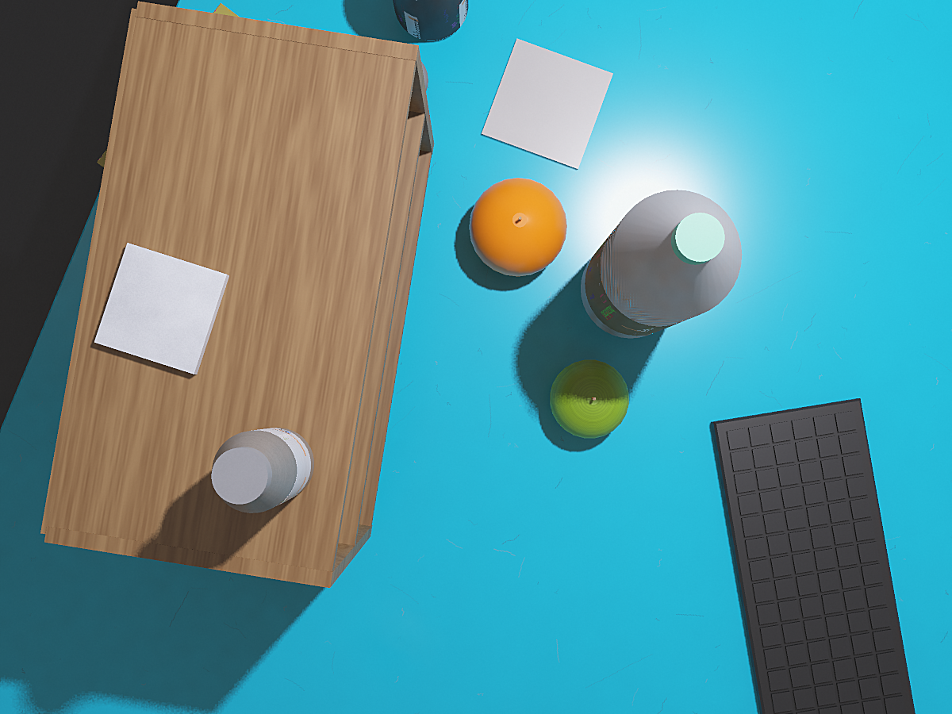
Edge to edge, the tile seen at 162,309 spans 68 mm.
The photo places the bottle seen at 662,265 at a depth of 724 mm.
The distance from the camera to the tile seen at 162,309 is 714 mm.
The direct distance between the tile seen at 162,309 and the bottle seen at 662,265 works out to 319 mm.
